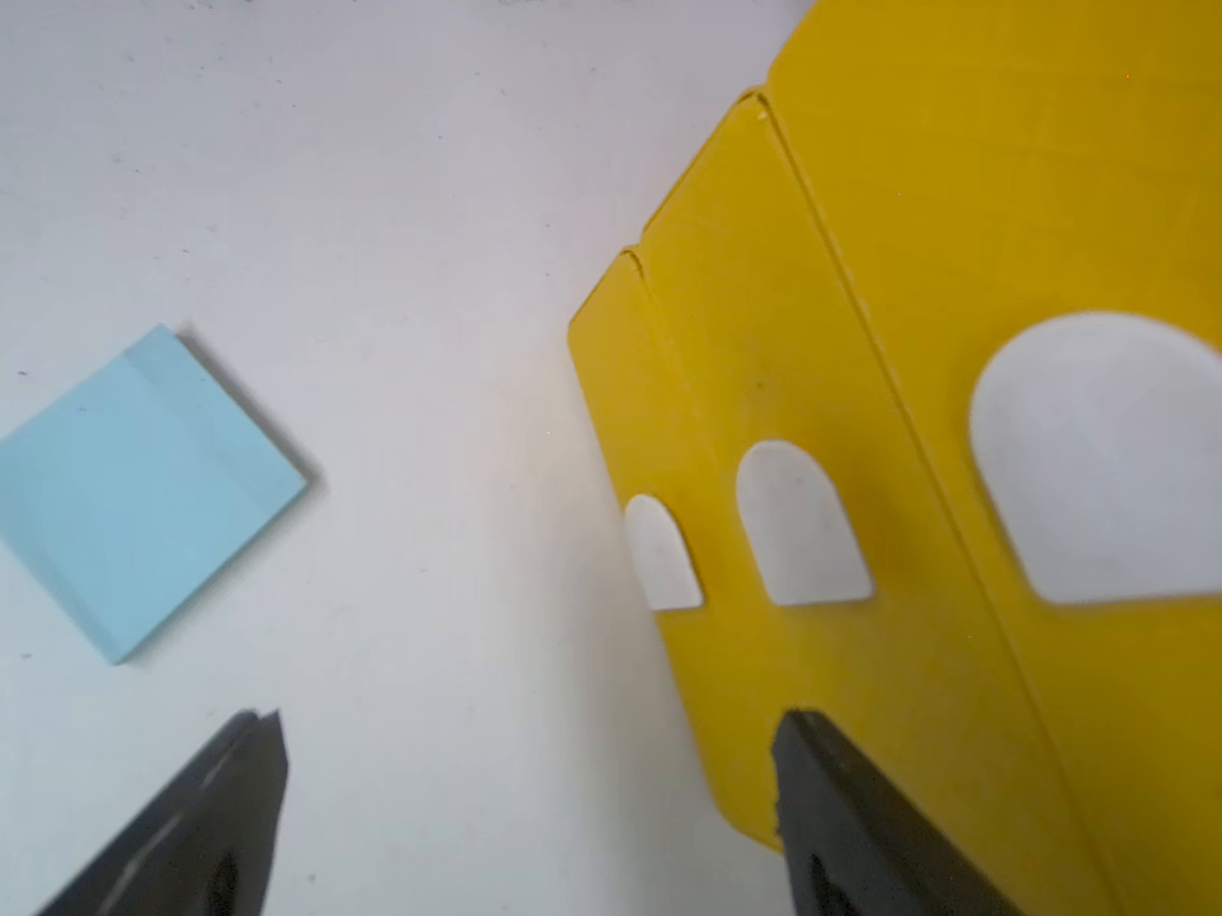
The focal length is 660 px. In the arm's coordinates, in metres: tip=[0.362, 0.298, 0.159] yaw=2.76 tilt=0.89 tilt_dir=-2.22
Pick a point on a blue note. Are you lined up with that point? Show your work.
Blue note: at (142, 480)
Spot straight below the gripper: (384, 696)
Offset right in the image ~ -0.087 m
Offset up in the image ~ 0.064 m
Image right, in the arm's axes = (cos(yaw), sin(yaw)) = (cos(2.76), sin(2.76)) = (-0.928, 0.372)
Image up, in the arm's axes = (-sin(yaw), cos(yaw)) = (-0.372, -0.928)
Move = offset right * image right + offset up * image up = -0.087 * (-0.928, 0.372) + 0.064 * (-0.372, -0.928) = (0.057, -0.092) m
Target = tip + move = (0.362, 0.298) + (0.057, -0.092) = (0.419, 0.206) m
Distance to move = sqrt(0.057**2 + (-0.092)**2) = 0.108 m
Lined up (within 0.02 m)? 0.108 >= 0.02, so no
